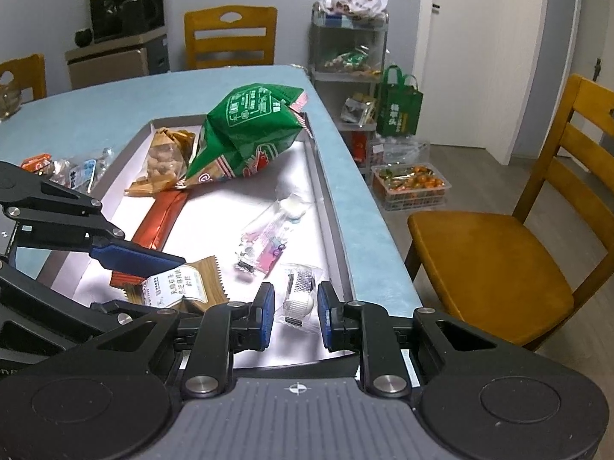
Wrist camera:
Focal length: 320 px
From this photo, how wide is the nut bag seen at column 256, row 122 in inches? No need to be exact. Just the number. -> 3
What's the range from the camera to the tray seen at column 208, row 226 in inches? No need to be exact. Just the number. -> 10
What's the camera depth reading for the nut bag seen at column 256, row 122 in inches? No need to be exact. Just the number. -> 10
